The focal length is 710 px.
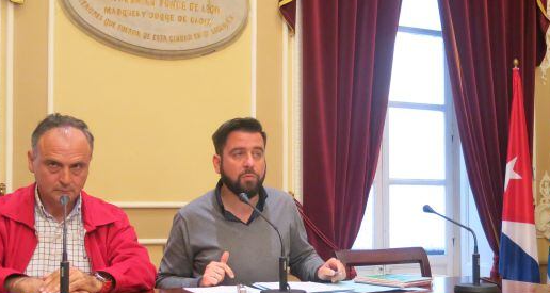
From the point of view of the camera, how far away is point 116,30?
10.5 ft

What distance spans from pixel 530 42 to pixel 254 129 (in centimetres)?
230

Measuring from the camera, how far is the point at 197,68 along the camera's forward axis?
338 cm

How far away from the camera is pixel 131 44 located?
10.6 feet

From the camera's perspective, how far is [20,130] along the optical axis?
3.06 m

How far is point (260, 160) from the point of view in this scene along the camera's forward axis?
261 cm

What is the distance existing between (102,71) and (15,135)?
468mm

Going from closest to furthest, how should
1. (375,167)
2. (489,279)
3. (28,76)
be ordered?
(489,279)
(28,76)
(375,167)

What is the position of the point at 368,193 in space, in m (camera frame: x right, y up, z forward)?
(0.48, -0.24, 3.65)

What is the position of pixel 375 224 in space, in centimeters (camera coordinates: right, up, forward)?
(58, -44, 402)

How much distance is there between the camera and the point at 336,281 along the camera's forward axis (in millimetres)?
2314

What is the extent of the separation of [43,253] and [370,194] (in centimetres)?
218

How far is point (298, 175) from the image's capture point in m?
3.56

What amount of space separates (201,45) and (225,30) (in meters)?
0.14

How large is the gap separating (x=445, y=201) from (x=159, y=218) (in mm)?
1871

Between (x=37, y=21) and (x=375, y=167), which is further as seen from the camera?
(x=375, y=167)

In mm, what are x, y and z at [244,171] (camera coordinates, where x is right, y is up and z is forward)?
(-109, -89, 2550)

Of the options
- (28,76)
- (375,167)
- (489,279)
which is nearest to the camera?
(489,279)

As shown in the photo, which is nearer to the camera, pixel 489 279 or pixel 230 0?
pixel 489 279

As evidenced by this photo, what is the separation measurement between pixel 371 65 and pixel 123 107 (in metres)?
1.30

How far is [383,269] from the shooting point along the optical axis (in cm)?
406

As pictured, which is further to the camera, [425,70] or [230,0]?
[425,70]

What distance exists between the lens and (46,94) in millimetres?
3098
